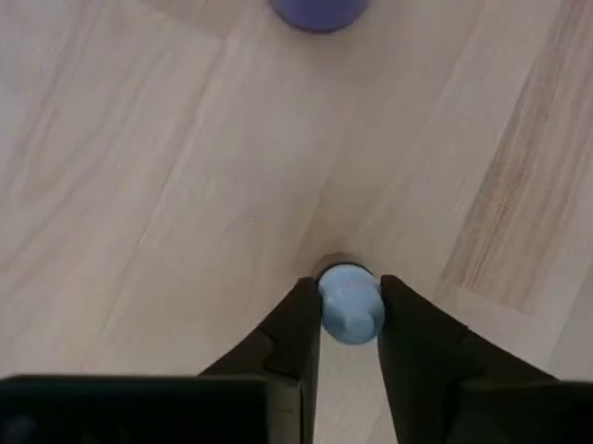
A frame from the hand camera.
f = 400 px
Prompt: depth from camera for the whitish cap at 349,296
[A] 19 cm
[B] 27 cm
[C] 9 cm
[D] 13 cm
Response: [C]

Prompt: What is the range offset of the spot at pixel 482,275 behind the spot at pixel 276,403?
[A] 14 cm
[B] 5 cm
[C] 7 cm
[D] 10 cm
Response: [D]

Prompt: How far is it from the spot at pixel 240,107 over to the whitish cap at 349,296?
[A] 3 cm
[B] 15 cm
[C] 7 cm
Response: [C]

Prompt: How far away does the spot at pixel 40,348 sit from the point where this was shot?
[A] 12 cm
[B] 21 cm
Response: [A]

Prompt: Let me check the distance from the spot at pixel 276,403 to the spot at pixel 40,348.
[A] 4 cm
[B] 12 cm
[C] 2 cm
[D] 7 cm
Response: [B]

Prompt: Tell me how far into the scene the spot at pixel 206,287 sits, measured from the camera.
[A] 6 cm
[B] 13 cm
[C] 3 cm
Response: [B]

Prompt: How far is the spot at pixel 389,102 from where the picture was taken?
[A] 21 cm
[B] 5 cm
[C] 8 cm
[D] 13 cm
Response: [D]

